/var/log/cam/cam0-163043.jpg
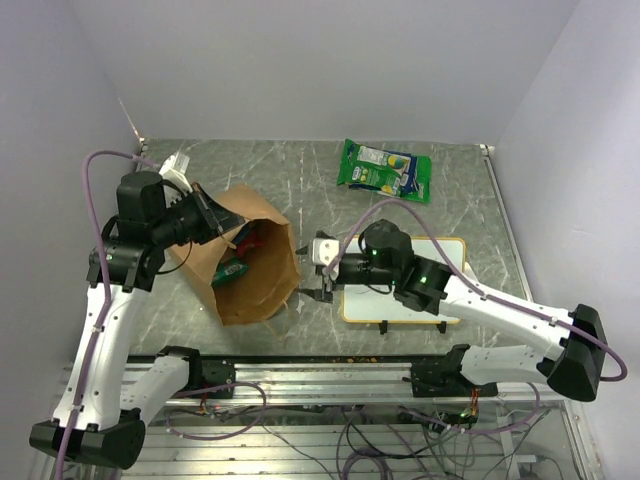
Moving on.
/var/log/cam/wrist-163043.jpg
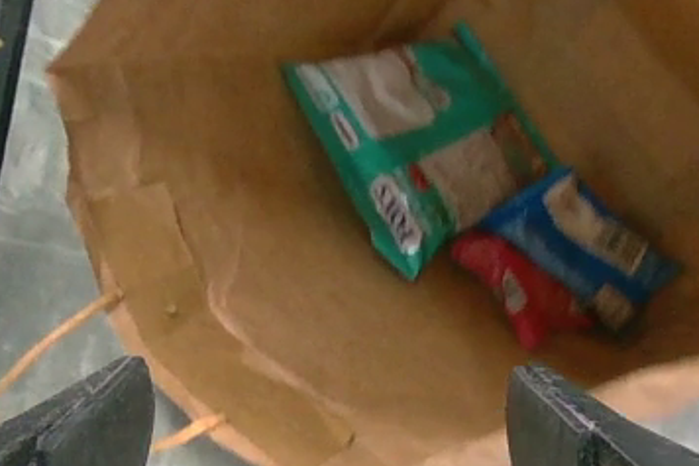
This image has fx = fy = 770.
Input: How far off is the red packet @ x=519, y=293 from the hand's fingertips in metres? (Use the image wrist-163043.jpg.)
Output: Measured at the fingertips, my distance to the red packet @ x=519, y=293 is 0.309 m.
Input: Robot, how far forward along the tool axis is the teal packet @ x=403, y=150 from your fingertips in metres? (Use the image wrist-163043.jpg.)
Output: Moving straight along its axis, the tool tip reaches the level of the teal packet @ x=403, y=150 after 0.258 m.
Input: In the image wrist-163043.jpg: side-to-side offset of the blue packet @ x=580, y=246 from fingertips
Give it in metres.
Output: Lining my fingers up with the blue packet @ x=580, y=246 takes a sideways move of 0.135 m right.
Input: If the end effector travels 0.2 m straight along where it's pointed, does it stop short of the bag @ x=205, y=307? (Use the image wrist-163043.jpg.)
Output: No
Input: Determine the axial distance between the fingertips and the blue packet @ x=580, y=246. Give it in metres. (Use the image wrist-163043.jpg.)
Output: The forward distance from the fingertips along the gripper's axis to the blue packet @ x=580, y=246 is 0.228 m.
